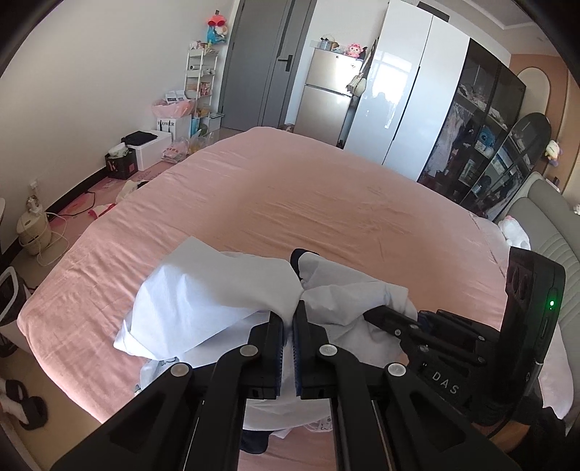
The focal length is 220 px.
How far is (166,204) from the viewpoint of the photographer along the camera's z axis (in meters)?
0.490

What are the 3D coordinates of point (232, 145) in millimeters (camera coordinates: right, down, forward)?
(-230, -432, 848)

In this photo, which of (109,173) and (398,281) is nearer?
(398,281)

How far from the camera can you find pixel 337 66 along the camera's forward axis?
4.493 feet

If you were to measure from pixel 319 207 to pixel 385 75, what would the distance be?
156.8 cm

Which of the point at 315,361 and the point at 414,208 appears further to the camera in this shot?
the point at 414,208

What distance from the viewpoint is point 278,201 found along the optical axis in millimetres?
610

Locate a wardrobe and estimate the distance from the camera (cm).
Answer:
(409, 101), 133.4 cm

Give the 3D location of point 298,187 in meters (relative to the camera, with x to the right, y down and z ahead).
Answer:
(0.037, -0.195, 0.698)

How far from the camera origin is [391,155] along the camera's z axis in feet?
5.591

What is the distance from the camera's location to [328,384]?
0.064 metres

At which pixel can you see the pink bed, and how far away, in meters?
(326, 202), 0.667 meters

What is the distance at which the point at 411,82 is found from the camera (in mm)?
1218

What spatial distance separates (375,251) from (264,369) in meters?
0.538

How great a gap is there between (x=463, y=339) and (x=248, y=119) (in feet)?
8.999

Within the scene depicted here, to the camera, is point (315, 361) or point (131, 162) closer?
point (315, 361)

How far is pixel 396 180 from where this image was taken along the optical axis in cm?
101.9

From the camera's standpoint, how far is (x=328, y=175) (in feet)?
2.703

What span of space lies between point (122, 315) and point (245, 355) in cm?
32.4
